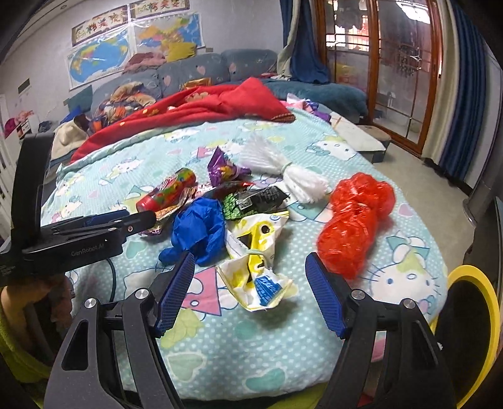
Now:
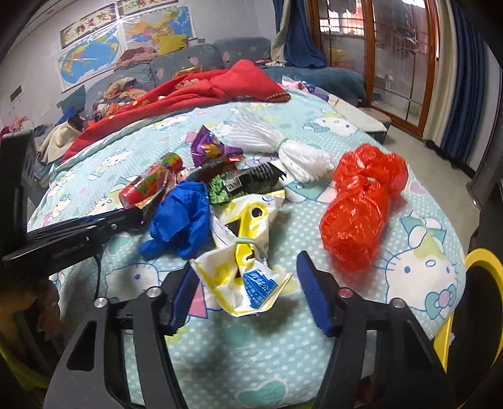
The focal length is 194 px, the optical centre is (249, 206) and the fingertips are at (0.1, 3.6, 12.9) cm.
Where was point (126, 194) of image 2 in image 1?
[144, 204]
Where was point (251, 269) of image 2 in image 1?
[261, 275]
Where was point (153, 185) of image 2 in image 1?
[169, 197]
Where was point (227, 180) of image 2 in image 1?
[239, 200]
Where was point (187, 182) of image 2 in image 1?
[204, 199]
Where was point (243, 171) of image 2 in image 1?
[253, 192]
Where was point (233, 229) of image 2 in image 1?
[245, 242]
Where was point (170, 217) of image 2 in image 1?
[190, 229]
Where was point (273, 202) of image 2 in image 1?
[279, 221]
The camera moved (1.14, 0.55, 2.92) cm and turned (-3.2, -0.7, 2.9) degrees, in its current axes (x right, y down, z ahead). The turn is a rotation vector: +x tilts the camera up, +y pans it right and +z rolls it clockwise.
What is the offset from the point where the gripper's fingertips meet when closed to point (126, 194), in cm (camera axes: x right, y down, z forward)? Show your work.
In image 1: (144, 204)
Lens distortion: too large to triangulate
Depth by eye ≈ 18.7 cm
Right of the camera ≈ -14.0 cm
Down from the camera ≈ -1.4 cm
Offset = (right, down, depth) - fingertips = (-14.0, -1.4, 18.7) - (0.1, 3.6, 12.9) = (-14.1, -5.0, 5.8) cm
If I closed now, would that point be between the fingertips? no
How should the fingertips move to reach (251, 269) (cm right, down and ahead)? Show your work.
In image 1: (261, 275)
Lens distortion: too large to triangulate
Depth by eye ≈ 10.5 cm
Right of the camera ≈ 0.1 cm
Down from the camera ≈ 3.6 cm
Offset = (right, down, depth) - fingertips = (0.1, 3.6, 10.5) - (0.1, 3.6, 12.9) = (0.0, 0.0, -2.4) cm
If I closed now, would that point be between the fingertips? yes
